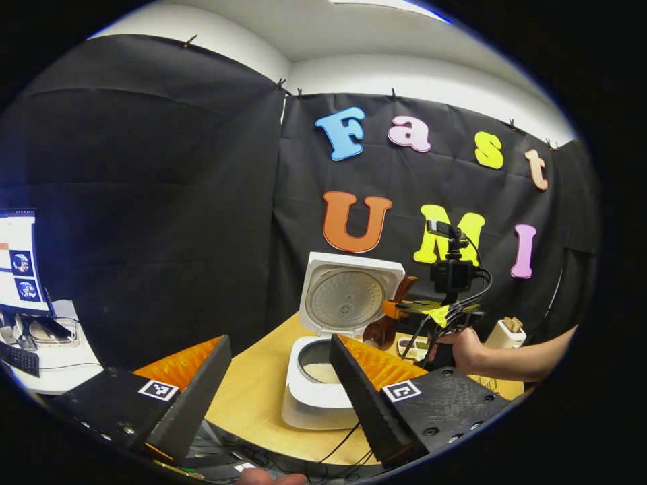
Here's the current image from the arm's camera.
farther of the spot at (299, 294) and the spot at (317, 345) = The spot at (299, 294)
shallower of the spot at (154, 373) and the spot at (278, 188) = The spot at (154, 373)
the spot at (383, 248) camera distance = 93.7 centimetres
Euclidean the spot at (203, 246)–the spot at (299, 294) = 53.6 centimetres
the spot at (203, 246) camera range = 70.9 centimetres
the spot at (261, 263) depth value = 97.2 centimetres
